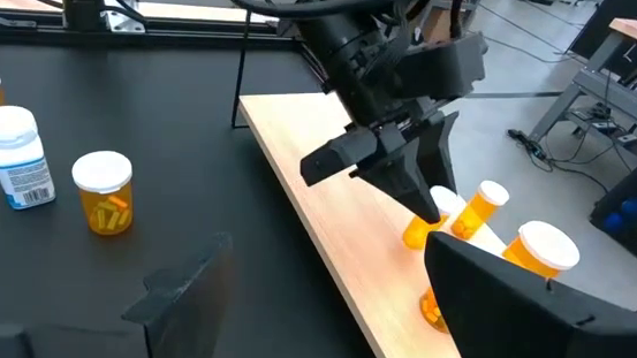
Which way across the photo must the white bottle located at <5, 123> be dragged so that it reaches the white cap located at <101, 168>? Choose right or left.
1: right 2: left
1
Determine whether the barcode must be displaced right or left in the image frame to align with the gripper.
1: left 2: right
2
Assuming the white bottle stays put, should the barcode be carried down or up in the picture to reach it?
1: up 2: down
1
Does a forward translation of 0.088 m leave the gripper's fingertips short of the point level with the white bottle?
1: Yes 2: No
1
